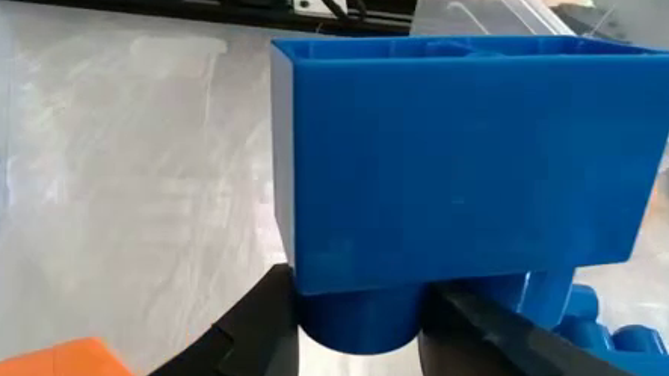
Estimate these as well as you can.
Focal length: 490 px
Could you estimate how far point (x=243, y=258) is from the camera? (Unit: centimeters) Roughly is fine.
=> That's 31cm.
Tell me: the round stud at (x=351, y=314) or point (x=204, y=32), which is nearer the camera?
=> It looks like the round stud at (x=351, y=314) is nearer.
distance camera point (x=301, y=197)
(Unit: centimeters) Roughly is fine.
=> 8cm or so.
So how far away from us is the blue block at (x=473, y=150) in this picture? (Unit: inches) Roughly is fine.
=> Approximately 3in.
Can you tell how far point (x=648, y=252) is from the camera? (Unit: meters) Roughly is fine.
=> Around 0.37m.
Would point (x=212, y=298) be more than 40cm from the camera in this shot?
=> No.
